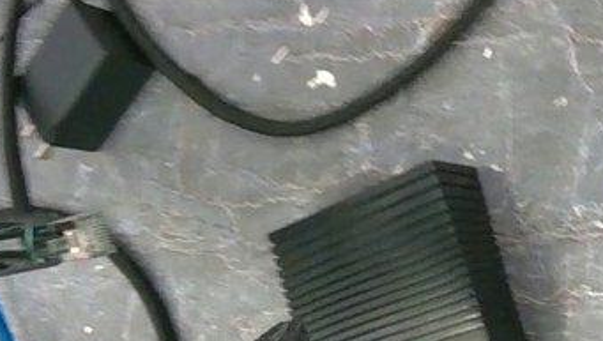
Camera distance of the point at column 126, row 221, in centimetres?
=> 33.7 centimetres.
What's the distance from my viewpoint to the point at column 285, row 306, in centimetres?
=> 28.2 centimetres.
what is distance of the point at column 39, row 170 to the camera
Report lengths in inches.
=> 14.8 inches.
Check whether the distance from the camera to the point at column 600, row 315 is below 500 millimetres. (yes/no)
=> Yes.
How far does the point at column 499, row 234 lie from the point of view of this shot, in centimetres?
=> 23.2 centimetres.
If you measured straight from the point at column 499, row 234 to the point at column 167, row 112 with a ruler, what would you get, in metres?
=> 0.154 metres.
